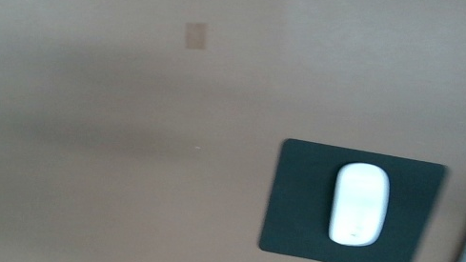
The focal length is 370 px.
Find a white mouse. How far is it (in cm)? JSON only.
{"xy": [359, 205], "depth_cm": 45.3}
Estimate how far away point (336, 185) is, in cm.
47.0
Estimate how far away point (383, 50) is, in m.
0.418
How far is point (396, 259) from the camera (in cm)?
49.2
